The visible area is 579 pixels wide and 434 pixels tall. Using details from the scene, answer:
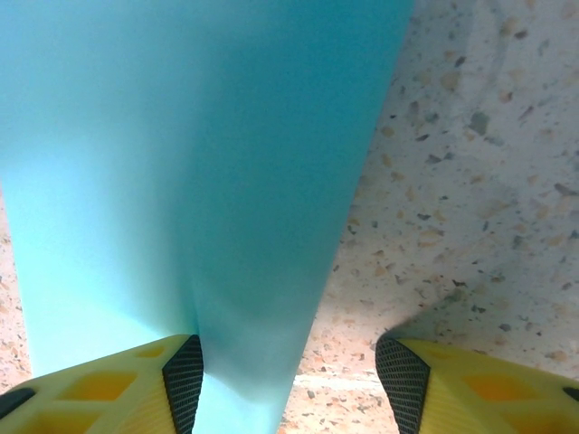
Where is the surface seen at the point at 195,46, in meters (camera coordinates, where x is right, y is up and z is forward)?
(-0.018, 0.034, 0.068)

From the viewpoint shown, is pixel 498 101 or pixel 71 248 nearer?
pixel 498 101

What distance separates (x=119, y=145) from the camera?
0.264 feet

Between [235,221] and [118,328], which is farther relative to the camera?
[118,328]

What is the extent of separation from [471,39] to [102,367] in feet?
0.301

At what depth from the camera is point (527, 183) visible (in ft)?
0.218

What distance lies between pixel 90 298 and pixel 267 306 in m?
0.055

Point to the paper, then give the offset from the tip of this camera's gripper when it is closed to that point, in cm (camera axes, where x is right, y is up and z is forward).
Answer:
[181, 181], offset (-2.7, 4.4, -1.2)

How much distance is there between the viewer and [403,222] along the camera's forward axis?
0.075 m

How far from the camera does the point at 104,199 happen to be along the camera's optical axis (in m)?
0.088

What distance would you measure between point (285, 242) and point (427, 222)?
0.031 meters

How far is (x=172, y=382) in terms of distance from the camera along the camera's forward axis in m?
0.073

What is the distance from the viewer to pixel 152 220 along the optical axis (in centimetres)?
8.7

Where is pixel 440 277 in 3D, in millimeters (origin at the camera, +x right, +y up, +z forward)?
(33, -13, 78)

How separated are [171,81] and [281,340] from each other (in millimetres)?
68

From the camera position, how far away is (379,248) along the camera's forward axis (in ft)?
0.258

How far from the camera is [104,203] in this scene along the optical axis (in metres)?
0.088

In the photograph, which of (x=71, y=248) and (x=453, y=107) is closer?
(x=453, y=107)
